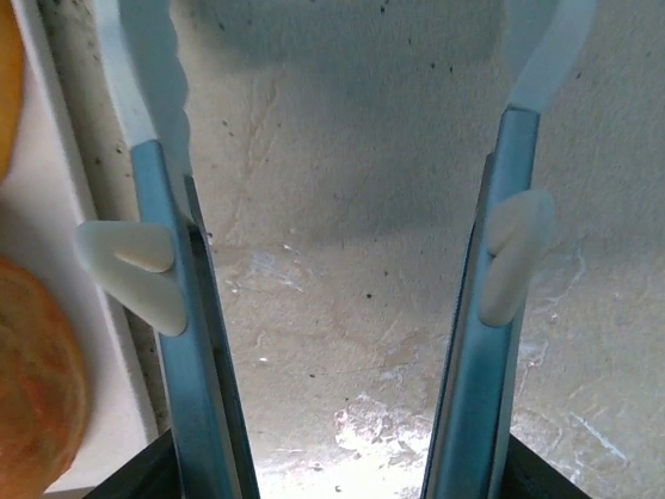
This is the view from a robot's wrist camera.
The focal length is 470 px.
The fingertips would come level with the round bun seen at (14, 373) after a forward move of 3 centimeters.
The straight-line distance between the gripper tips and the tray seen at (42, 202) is 12 centimeters.
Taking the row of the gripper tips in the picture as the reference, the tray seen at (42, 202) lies above it.
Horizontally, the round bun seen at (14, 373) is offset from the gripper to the left.
